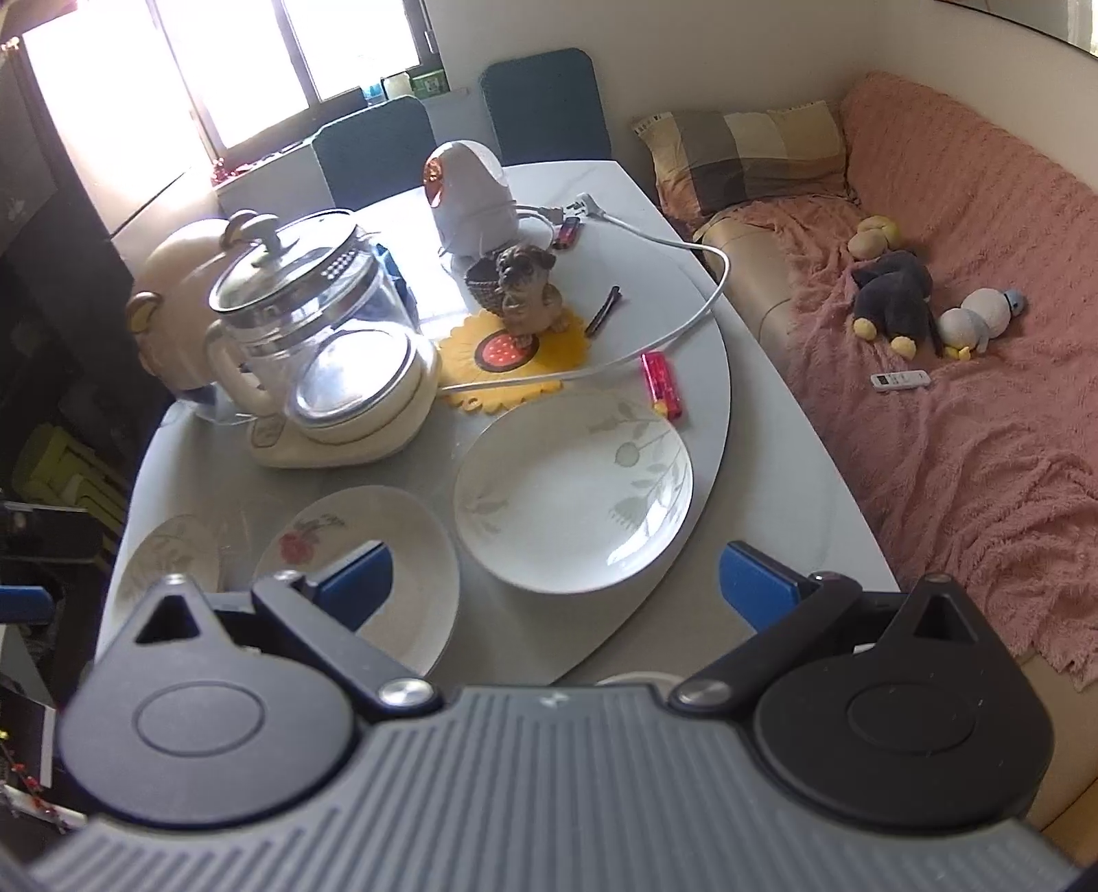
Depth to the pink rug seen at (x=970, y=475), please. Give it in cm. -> 68.7
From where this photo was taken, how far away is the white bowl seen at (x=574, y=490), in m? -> 0.409
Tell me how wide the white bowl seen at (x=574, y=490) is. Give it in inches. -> 7.2
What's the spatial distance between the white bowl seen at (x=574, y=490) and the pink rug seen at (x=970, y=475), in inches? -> 30.7
